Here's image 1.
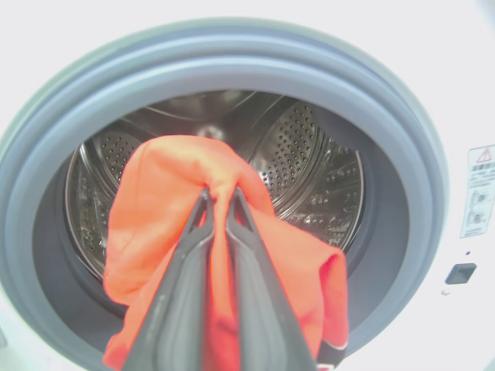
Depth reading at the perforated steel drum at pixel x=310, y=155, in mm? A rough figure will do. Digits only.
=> 608
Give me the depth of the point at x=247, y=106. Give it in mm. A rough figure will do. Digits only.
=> 521
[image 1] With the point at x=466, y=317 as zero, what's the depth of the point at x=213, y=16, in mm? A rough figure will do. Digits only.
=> -138
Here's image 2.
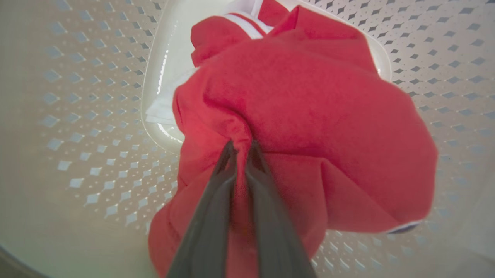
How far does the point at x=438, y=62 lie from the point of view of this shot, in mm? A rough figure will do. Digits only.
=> 159
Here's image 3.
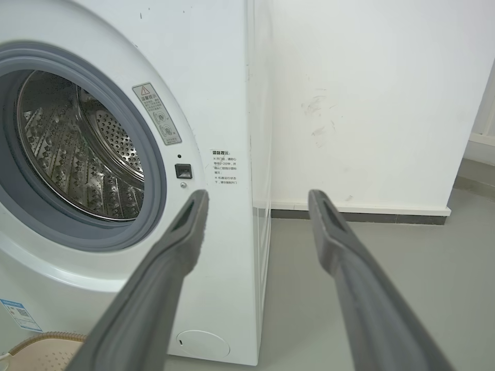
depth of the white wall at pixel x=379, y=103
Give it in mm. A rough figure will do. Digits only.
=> 823
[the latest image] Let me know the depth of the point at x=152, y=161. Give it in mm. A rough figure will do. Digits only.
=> 369
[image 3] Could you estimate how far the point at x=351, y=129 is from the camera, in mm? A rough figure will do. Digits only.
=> 880
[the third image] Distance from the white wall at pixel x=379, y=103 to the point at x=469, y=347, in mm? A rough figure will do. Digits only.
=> 716
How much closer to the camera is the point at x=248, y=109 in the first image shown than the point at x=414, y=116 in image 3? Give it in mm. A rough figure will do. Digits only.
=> 293
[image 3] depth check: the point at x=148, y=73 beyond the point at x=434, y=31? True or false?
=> false
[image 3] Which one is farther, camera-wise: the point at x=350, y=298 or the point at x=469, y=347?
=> point at x=469, y=347
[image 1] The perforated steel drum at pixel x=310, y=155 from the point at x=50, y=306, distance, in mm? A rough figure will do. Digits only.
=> 542
